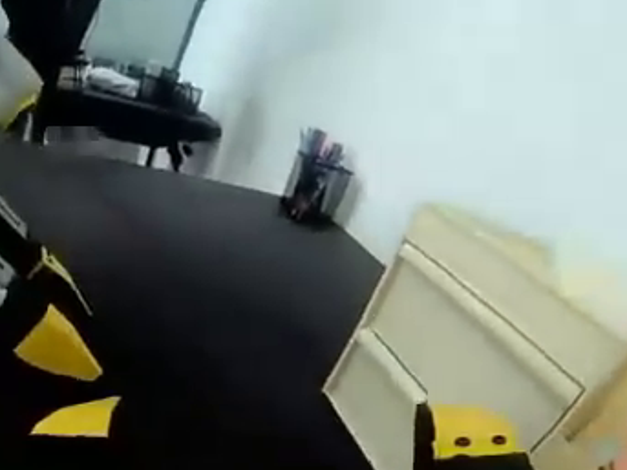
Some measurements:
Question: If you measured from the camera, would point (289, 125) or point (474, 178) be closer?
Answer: Point (474, 178), by the look of it.

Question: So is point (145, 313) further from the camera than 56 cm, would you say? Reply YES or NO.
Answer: NO.

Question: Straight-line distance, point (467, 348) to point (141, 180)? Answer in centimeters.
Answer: It comes to 46.9 cm.

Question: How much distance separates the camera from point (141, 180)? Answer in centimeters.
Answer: Looks like 49.6 cm.

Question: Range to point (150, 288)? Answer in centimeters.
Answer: I'd say 28.2 cm.

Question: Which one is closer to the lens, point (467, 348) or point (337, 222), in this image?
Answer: I'd say point (467, 348).

